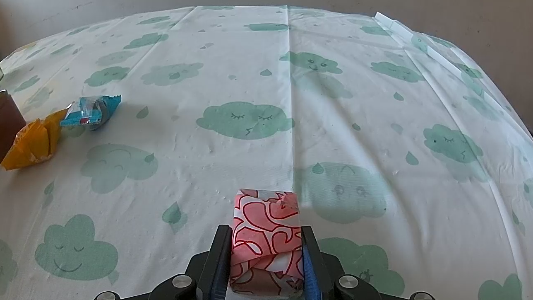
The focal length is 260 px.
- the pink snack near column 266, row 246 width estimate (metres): 0.028
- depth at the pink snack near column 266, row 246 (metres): 0.099
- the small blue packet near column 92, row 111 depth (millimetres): 164
